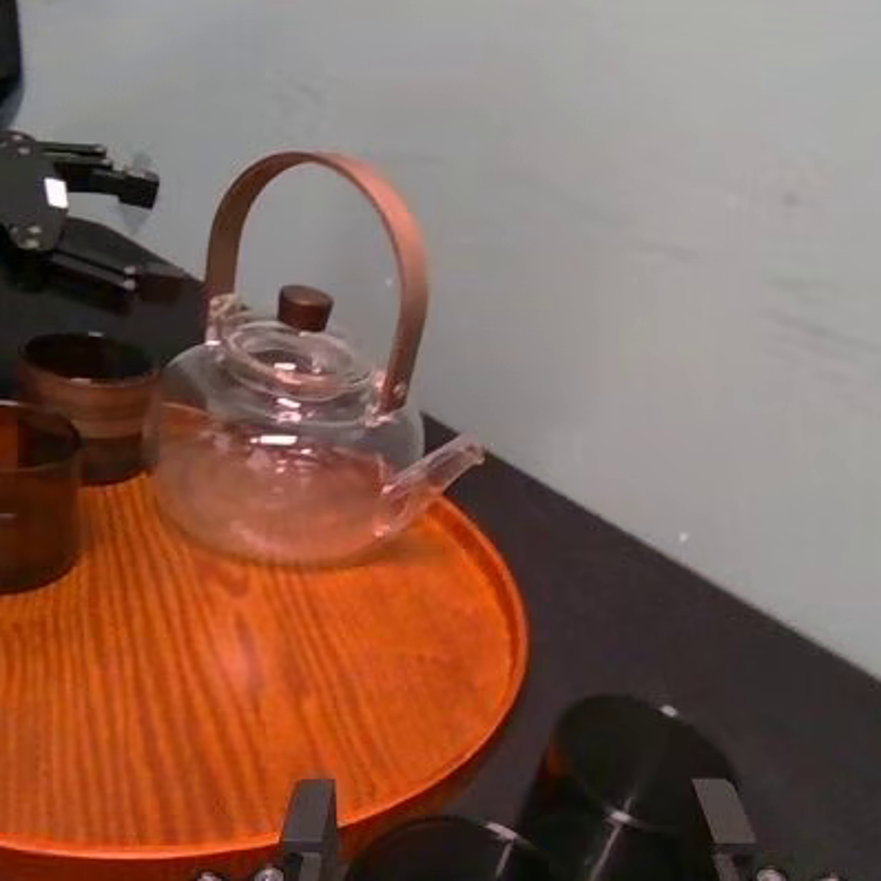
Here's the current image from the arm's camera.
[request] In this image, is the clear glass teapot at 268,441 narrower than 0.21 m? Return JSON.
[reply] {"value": true}
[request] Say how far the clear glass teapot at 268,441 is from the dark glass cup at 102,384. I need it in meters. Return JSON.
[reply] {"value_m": 0.092}
